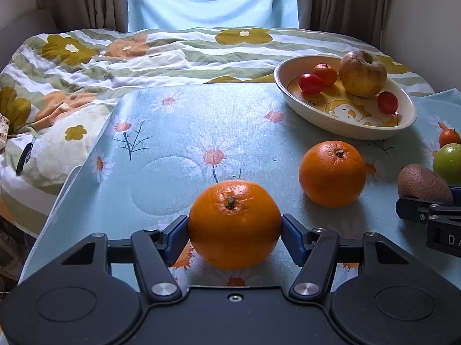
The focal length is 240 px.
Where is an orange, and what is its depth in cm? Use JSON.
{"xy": [234, 224], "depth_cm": 12.5}
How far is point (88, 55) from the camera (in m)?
0.905
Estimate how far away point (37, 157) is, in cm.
49.4
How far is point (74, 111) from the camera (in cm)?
63.7
